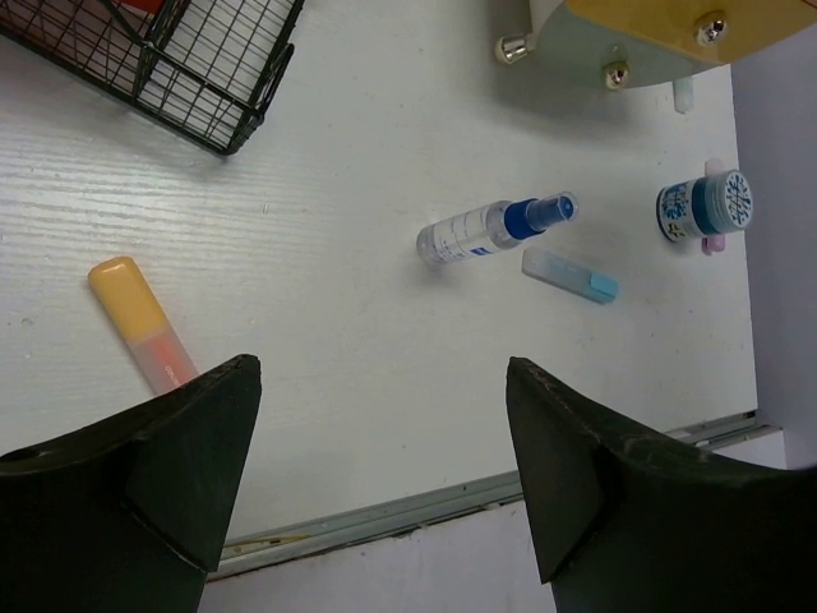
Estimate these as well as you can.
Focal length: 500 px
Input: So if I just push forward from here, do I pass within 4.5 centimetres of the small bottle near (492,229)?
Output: no
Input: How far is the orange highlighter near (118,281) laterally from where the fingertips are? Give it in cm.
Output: left: 14.2 centimetres
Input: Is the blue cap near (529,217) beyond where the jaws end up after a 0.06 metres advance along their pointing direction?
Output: yes
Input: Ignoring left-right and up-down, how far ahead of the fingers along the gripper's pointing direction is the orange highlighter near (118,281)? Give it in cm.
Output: 9.4 centimetres
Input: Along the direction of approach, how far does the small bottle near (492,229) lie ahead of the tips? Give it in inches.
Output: 6.2 inches
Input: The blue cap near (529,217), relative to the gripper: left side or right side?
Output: right
